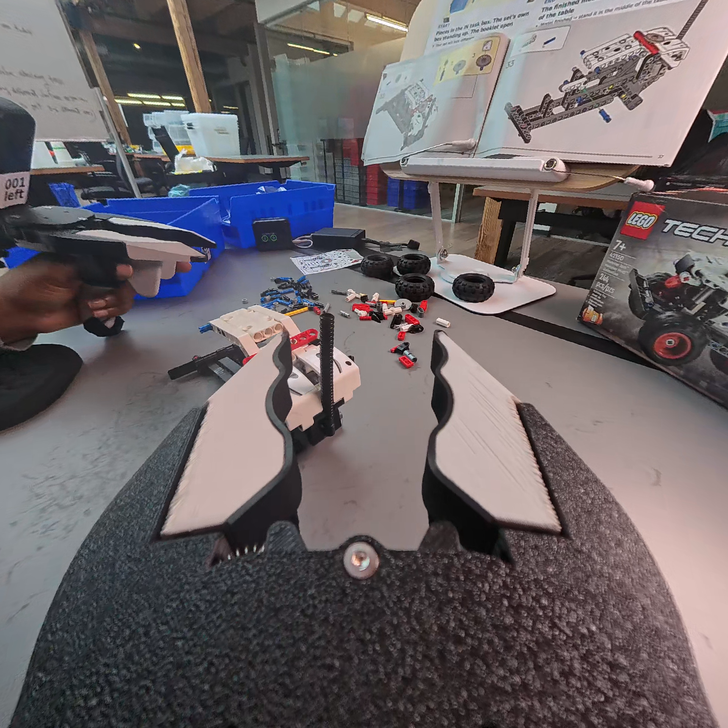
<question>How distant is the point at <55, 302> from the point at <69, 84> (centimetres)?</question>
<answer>Approx. 243.0 cm</answer>
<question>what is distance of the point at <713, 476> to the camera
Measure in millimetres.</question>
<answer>Approx. 205 mm</answer>
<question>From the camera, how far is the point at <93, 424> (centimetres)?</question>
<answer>Approx. 25.5 cm</answer>
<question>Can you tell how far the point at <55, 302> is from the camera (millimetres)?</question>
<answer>Approx. 291 mm</answer>
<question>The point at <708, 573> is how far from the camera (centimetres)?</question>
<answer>Approx. 15.9 cm</answer>
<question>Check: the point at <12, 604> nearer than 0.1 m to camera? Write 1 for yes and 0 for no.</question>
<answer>0</answer>
